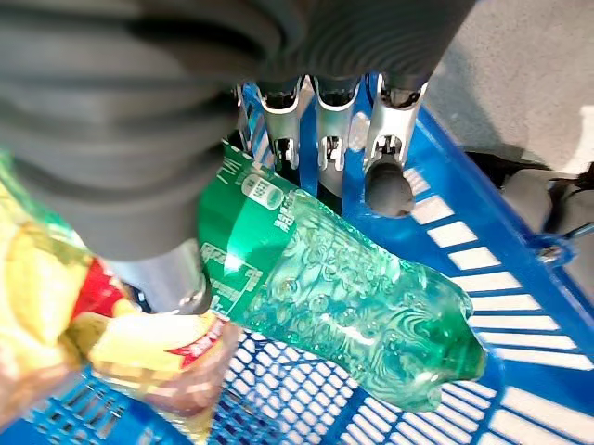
farther of the surface at (302, 294) and the surface at (490, 69):
The surface at (490, 69).
farther of the surface at (222, 247) and the surface at (485, 69):
The surface at (485, 69).
farther of the surface at (215, 245) and the surface at (528, 124):
The surface at (528, 124).
the surface at (439, 391) depth:
4.5 in.
the surface at (302, 294) → the surface at (222, 247) length:
1.4 in.
range the surface at (439, 391) to the surface at (215, 245):
4.1 in.
line length the surface at (485, 69) to the surface at (528, 124):
5.7 in.
